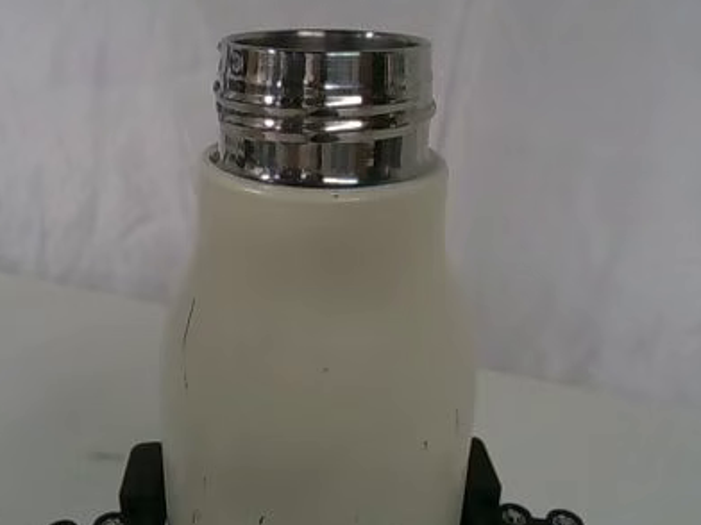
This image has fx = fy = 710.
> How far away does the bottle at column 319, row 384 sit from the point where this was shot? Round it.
0.12 m
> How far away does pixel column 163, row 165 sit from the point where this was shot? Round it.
0.54 m
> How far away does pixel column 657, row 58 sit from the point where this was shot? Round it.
0.43 m
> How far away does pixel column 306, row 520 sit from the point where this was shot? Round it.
0.14 m
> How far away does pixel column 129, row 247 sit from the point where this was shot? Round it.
0.58 m
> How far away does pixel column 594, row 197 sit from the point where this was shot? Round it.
0.46 m
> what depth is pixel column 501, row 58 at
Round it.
0.45 m
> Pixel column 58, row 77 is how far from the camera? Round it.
0.54 m
